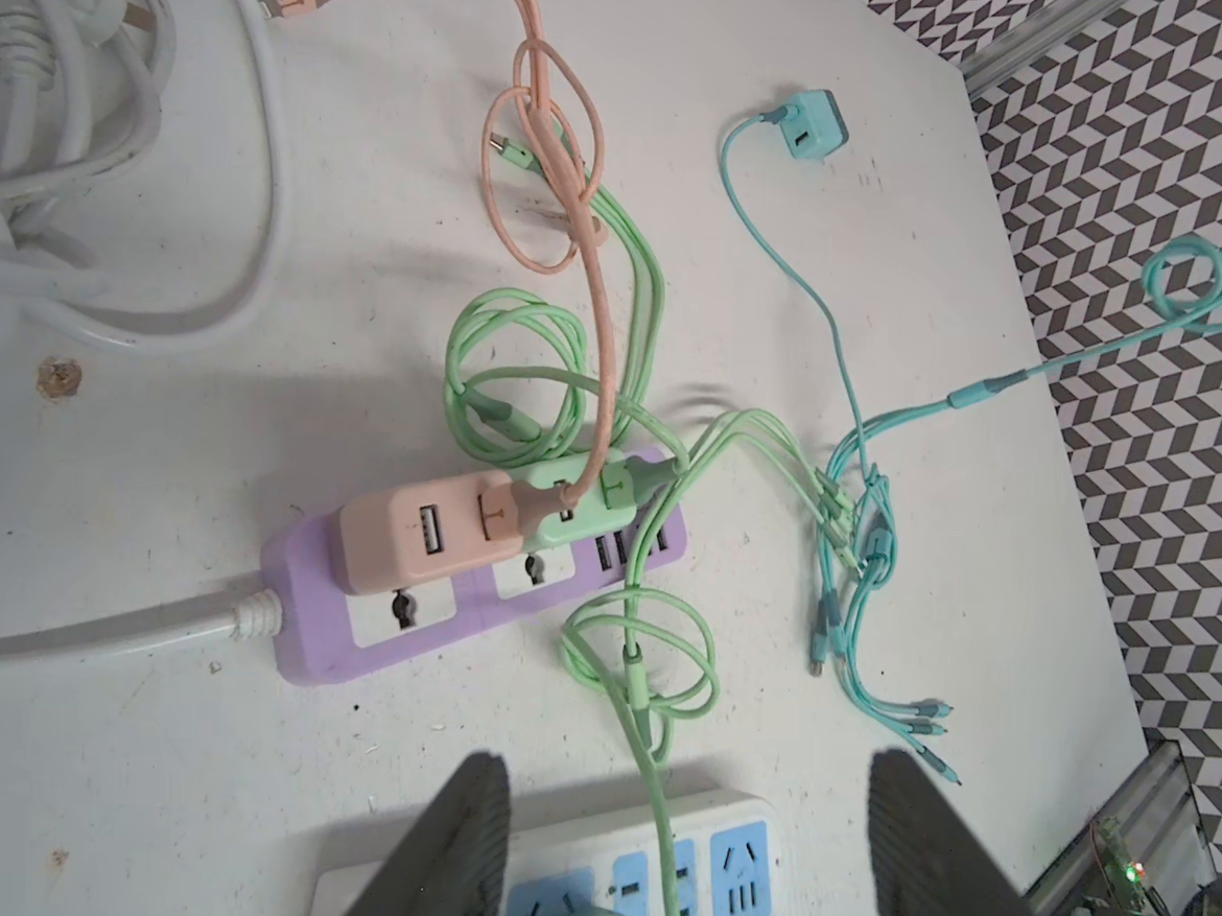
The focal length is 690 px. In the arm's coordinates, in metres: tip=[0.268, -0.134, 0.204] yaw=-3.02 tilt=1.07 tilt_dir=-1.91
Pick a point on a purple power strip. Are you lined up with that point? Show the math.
Purple power strip: pixel (316, 648)
Going straight down, the gripper lands at: (298, 766)
Gap right in the picture ~ -0.008 m, after correcting for the viewing angle (in raw pixels, the point is right of the landing spot)
Gap up in the picture ~ 0.030 m
Picture right, in the arm's axes = (cos(yaw), sin(yaw)) = (cos(-3.02), sin(-3.02)) = (-0.993, -0.121)
Picture up, in the arm's axes = (-sin(yaw), cos(yaw)) = (0.121, -0.993)
Move = gap right * picture right + gap up * picture up = -0.008 * (-0.993, -0.121) + 0.030 * (0.121, -0.993) = (0.012, -0.029) m
New position = tip + move = (0.268, -0.134) + (0.012, -0.029) = (0.280, -0.163) m
Length of the move = sqrt(0.012**2 + (-0.029)**2) = 0.031 m
Lined up (within 0.02 m)? 0.031 >= 0.02, so no
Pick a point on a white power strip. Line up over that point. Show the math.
White power strip: pixel (581, 865)
Going straight down, the gripper lands at: (298, 766)
Gap right in the picture ~ 0.092 m
Gap up in the picture ~ -0.030 m
Picture right, in the arm's axes = (cos(yaw), sin(yaw)) = (cos(-3.02), sin(-3.02)) = (-0.993, -0.121)
Picture up, in the arm's axes = (-sin(yaw), cos(yaw)) = (0.121, -0.993)
Move = gap right * picture right + gap up * picture up = 0.092 * (-0.993, -0.121) + (-0.030) * (0.121, -0.993) = (-0.095, 0.019) m
New position = tip + move = (0.268, -0.134) + (-0.095, 0.019) = (0.173, -0.115) m
Length of the move = sqrt((-0.095)**2 + 0.019**2) = 0.097 m
Lined up already (within 0.02 m)? 0.097 >= 0.02, so no
